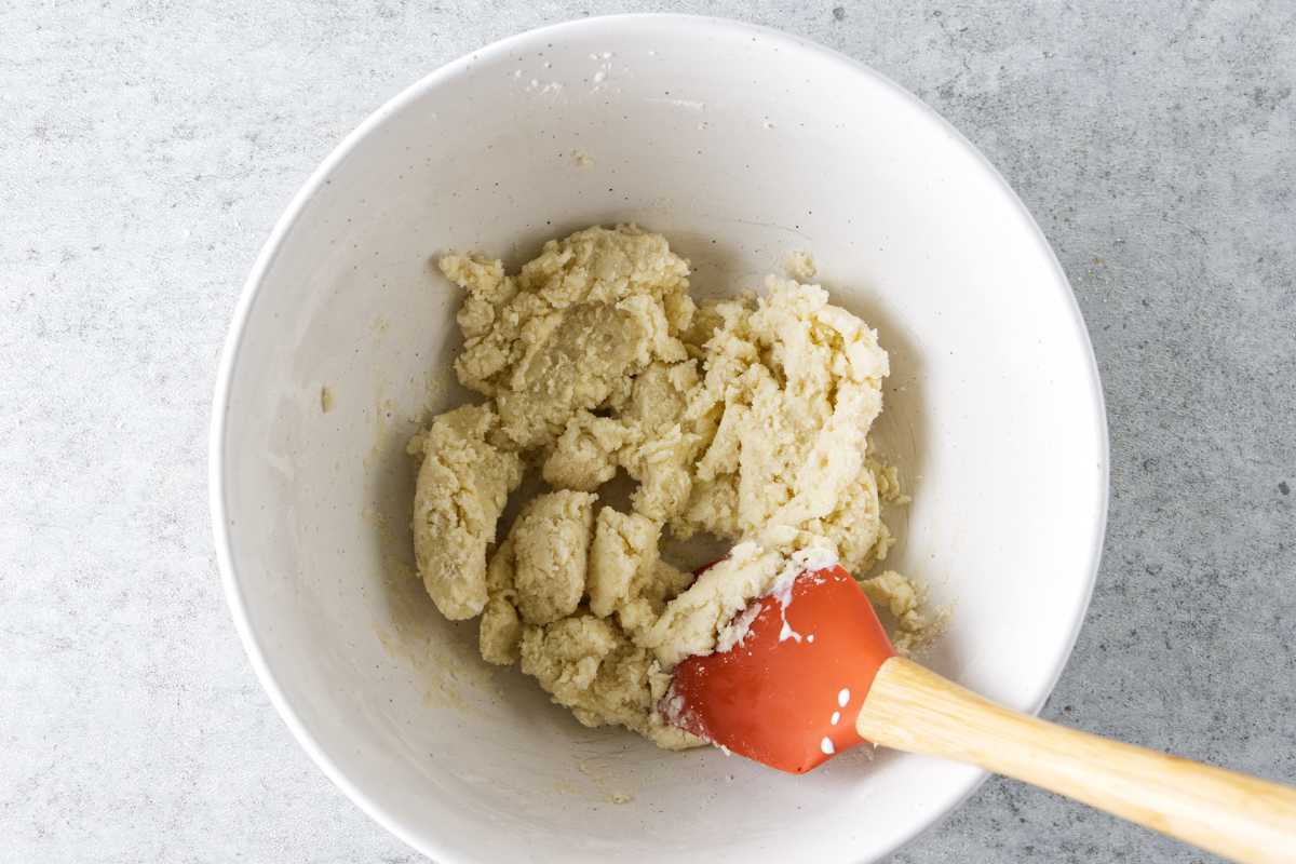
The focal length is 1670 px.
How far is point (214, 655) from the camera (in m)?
0.472
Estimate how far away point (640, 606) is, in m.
0.442
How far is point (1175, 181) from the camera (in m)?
0.475
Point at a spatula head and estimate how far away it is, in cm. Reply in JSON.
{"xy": [786, 675], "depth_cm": 41.9}
